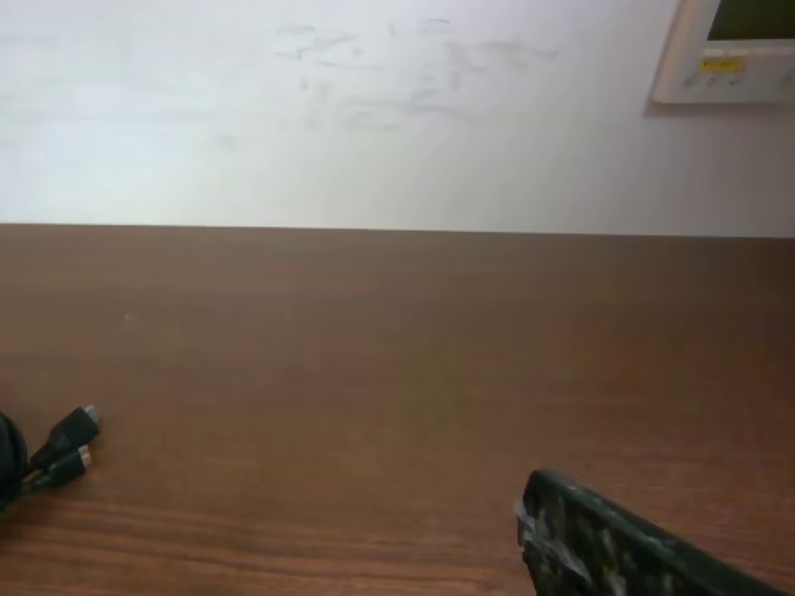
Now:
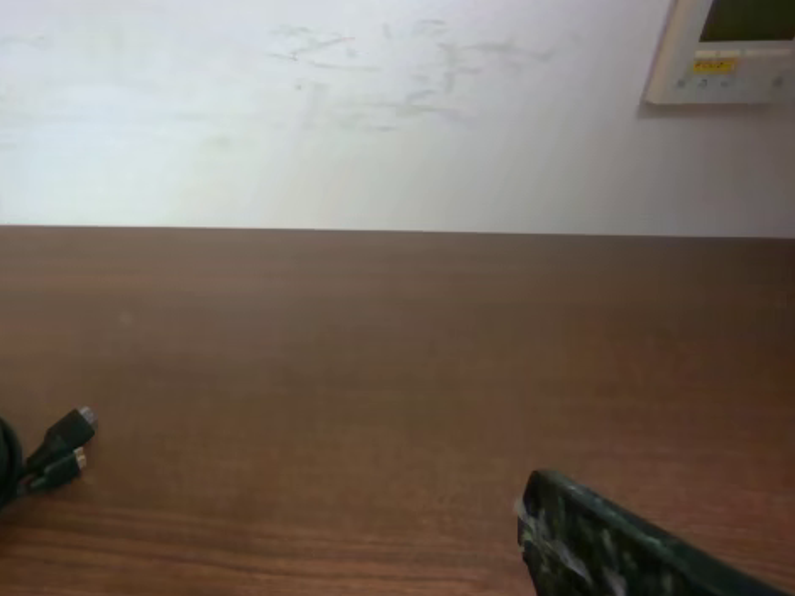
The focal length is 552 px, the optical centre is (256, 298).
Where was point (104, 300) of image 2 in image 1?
[108, 298]
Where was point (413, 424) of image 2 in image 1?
[418, 423]
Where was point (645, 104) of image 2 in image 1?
[652, 103]
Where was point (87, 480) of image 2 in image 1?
[91, 477]
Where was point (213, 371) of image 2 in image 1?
[218, 370]
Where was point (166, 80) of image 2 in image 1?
[171, 79]
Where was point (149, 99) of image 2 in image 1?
[154, 97]
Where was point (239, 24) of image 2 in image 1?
[244, 23]
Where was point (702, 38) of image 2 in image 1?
[710, 36]
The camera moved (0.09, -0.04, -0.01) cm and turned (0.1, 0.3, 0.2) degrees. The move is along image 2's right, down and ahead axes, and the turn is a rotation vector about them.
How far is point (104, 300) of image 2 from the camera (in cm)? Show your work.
Match in image 1: (108, 298)
Lens distortion: small
Without the rotation = (108, 298) rotated by (-0.1, -0.3, -0.2) degrees = (105, 299)
Parallax in x = 105 - 104 = 1 px, too small to triangulate
Depth by eye ≈ 49.7 cm
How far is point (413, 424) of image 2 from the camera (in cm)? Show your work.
Match in image 1: (418, 423)
Lens distortion: small
Without the rotation = (418, 423) rotated by (-0.1, -0.3, -0.2) degrees = (415, 423)
Parallax in x = 415 - 413 = 2 px, too small to triangulate
Depth by eye ≈ 35.3 cm
